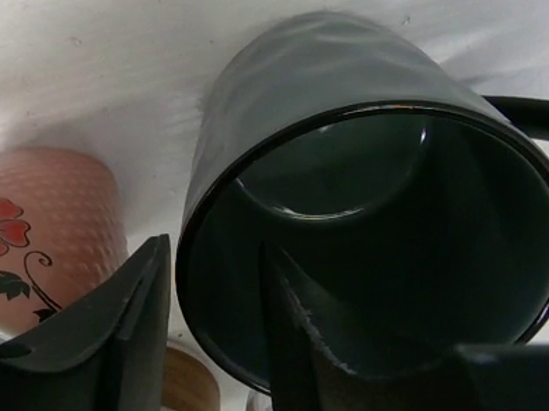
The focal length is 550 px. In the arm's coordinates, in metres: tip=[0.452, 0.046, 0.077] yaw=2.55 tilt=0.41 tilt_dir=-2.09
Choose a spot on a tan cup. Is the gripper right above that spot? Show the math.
Tan cup: at (23, 236)
Spot straight below the gripper: (210, 231)
Error right in the picture ≈ -0.049 m
Error up in the picture ≈ 0.002 m
Picture right, in the arm's axes = (cos(yaw), sin(yaw)) = (cos(2.55), sin(2.55)) = (-0.830, 0.558)
Picture up, in the arm's axes = (-sin(yaw), cos(yaw)) = (-0.558, -0.830)
Move = error right · picture right + error up · picture up = -0.049 · (-0.830, 0.558) + 0.002 · (-0.558, -0.830) = (0.040, -0.029) m
Target = tip + move = (0.452, 0.046) + (0.040, -0.029) = (0.492, 0.017) m
Distance to move = √(0.040² + (-0.029)²) = 0.049 m
Lined up (within 0.02 m)? 0.049 ≥ 0.02, so no
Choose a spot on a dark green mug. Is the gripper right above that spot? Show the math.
Dark green mug: at (408, 190)
Spot straight below the gripper: (210, 231)
Error right in the picture ≈ 0.069 m
Error up in the picture ≈ -0.014 m, after correcting for the viewing angle (in raw pixels, the point is above the landing spot)
Picture right, in the arm's axes = (cos(yaw), sin(yaw)) = (cos(2.55), sin(2.55)) = (-0.830, 0.558)
Picture up, in the arm's axes = (-sin(yaw), cos(yaw)) = (-0.558, -0.830)
Move = error right · picture right + error up · picture up = 0.069 · (-0.830, 0.558) + (-0.014) · (-0.558, -0.830) = (-0.049, 0.050) m
Target = tip + move = (0.452, 0.046) + (-0.049, 0.050) = (0.403, 0.096) m
Distance to move = √((-0.049)² + 0.050²) = 0.070 m
Lined up (within 0.02 m)? 0.070 ≥ 0.02, so no
